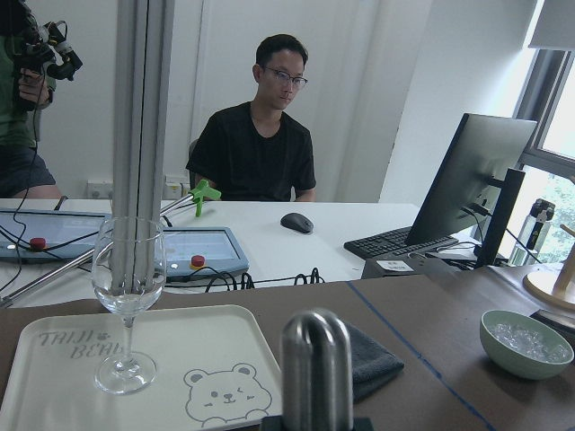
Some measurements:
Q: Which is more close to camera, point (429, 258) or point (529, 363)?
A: Point (529, 363).
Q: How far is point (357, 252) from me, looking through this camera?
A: 1.21 metres.
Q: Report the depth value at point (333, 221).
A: 1.44 metres.
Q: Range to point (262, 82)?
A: 1.59 metres.
